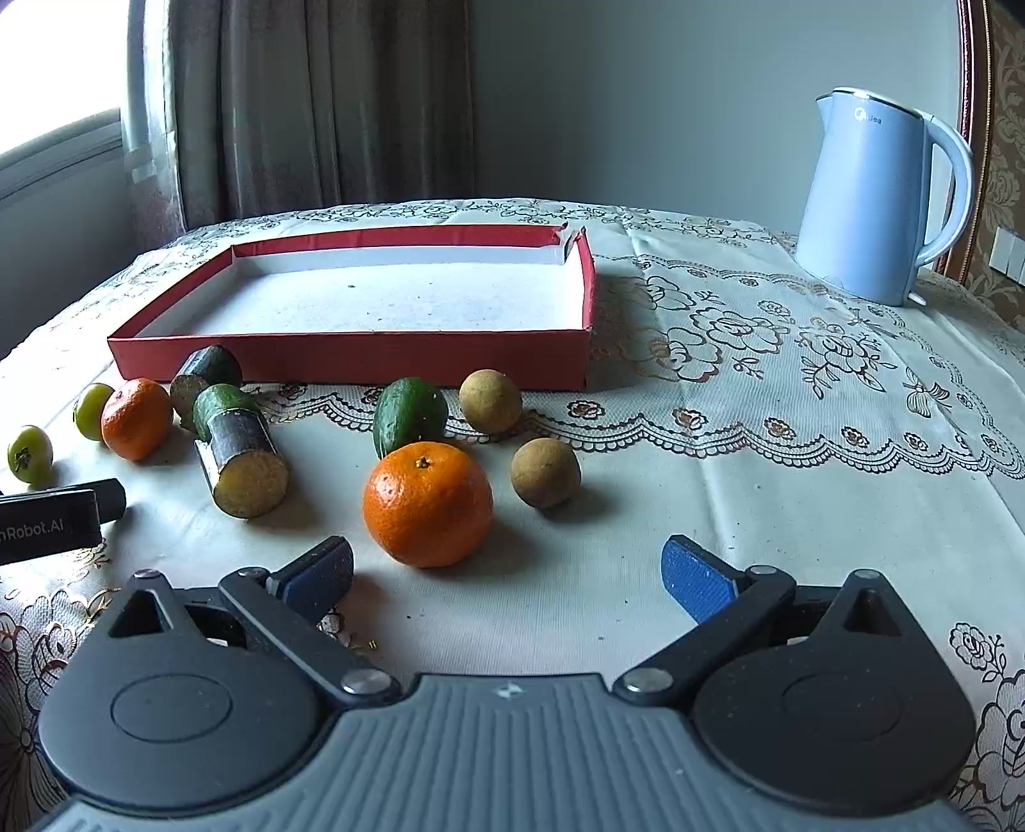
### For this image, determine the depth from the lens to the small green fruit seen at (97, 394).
Approximately 8.0 in

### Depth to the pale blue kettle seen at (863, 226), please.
Approximately 14.5 in

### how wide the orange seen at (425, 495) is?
Approximately 1.7 in

